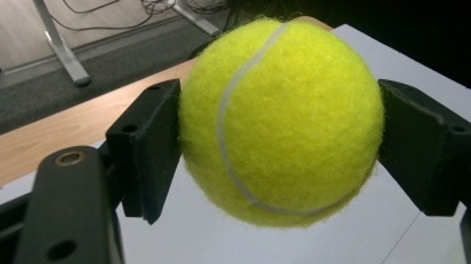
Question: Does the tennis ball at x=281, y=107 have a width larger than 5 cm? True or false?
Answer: true

